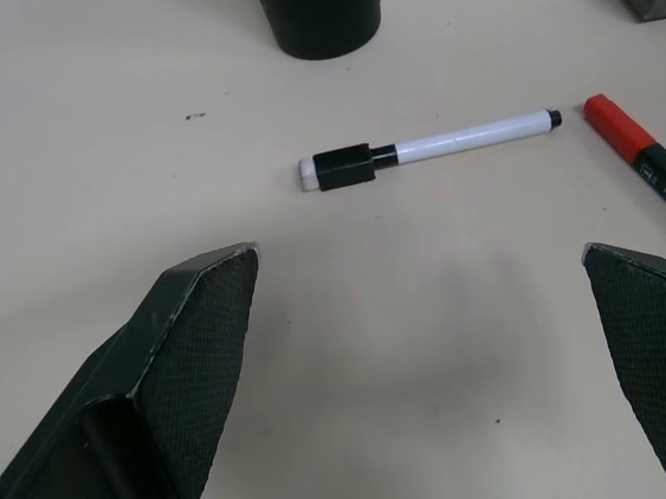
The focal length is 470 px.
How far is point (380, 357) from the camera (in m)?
0.141
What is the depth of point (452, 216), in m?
0.174
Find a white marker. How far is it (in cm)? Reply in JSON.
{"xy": [353, 164], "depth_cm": 18.4}
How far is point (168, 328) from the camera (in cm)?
6.4
